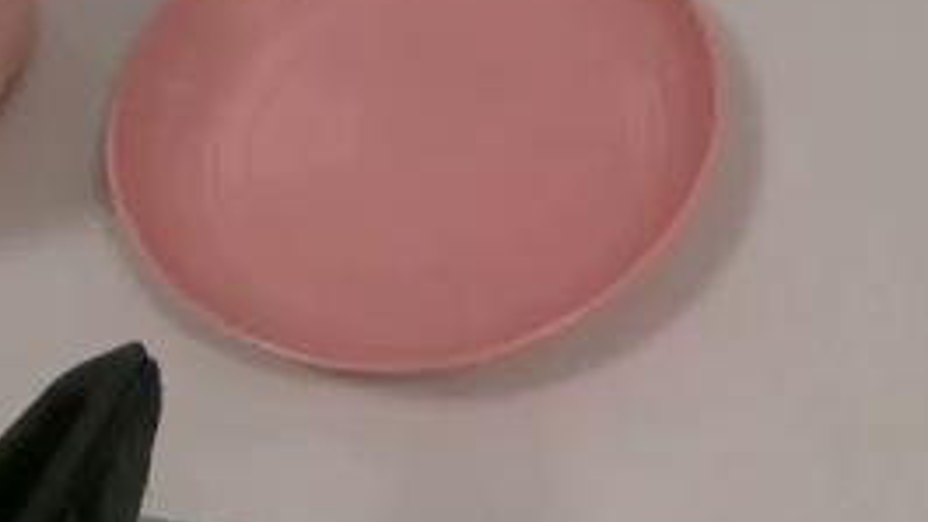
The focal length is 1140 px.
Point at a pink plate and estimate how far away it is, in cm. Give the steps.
Location: (411, 134)
Opposite edges: (110, 122), (716, 122)
Apparent size = 716 − 110 = 606 px
Real size ≈ 16.9 cm
Distance = focal length × real size / apparent size = 1140 × 16.9 / 606 = 31.8 cm
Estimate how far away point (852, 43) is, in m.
0.33
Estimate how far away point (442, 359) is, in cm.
28.9
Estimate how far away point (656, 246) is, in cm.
28.9
